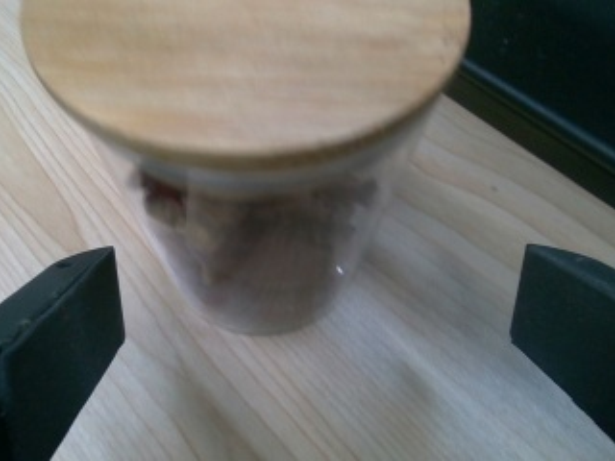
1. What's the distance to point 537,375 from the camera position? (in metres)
The depth is 0.124 m.
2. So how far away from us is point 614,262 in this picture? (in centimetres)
I'd say 14.4 cm.
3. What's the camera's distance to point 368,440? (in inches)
Close to 4.4 in.
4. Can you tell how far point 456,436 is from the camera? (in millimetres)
Depth: 115 mm.
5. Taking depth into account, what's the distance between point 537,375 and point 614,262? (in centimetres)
It comes to 5.0 cm.
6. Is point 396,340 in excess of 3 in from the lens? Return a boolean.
true
